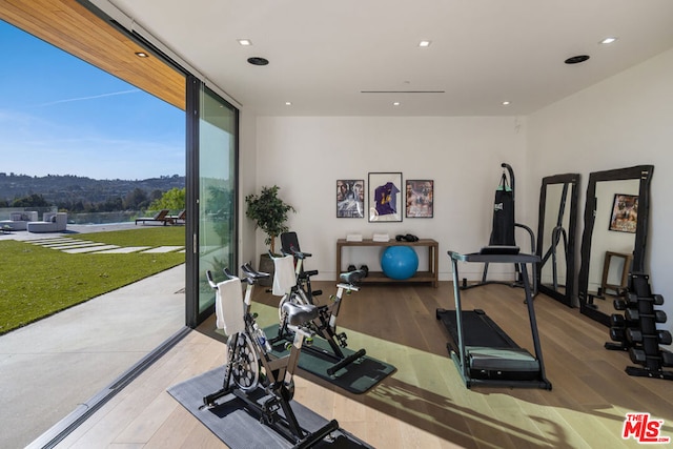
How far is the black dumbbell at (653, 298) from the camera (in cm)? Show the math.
Edge pixels: (625, 299), (663, 300)
Real size ≈ 34.4 cm
Apparent size = sqrt((663 - 625)^2 + (300 - 299)^2) = 38 px
Focal length ≈ 330 px
Distance = focal length * real size / apparent size = 330 * 34.4 / 38 = 298.7 cm
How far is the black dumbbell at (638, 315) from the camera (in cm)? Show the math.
Edge pixels: (621, 314), (666, 316)
Real size ≈ 40.9 cm
Apparent size = sqrt((666 - 621)^2 + (316 - 314)^2) = 45 px
Distance = focal length * real size / apparent size = 330 * 40.9 / 45 = 299.9 cm
